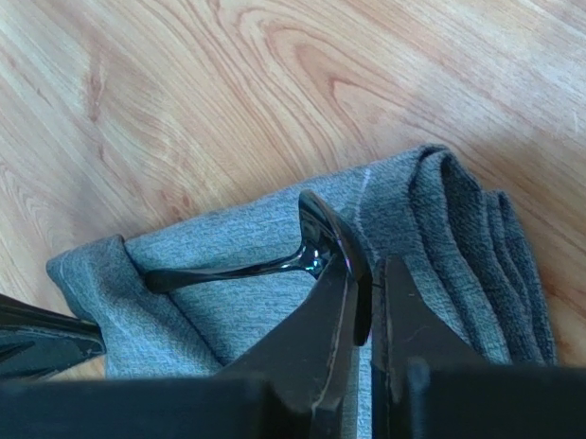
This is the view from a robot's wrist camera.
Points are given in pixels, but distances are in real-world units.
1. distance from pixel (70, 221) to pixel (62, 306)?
Looks like 6.7 centimeters.
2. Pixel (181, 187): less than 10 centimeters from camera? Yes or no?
No.
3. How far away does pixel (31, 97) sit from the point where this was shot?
Around 39.5 centimeters.
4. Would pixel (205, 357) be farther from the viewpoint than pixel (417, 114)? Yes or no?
Yes.
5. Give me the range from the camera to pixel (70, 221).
Pixel (70, 221) sits about 38.8 centimeters away.
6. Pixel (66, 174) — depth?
38.0 centimeters or so.
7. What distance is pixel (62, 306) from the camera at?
Estimated at 42.1 centimeters.
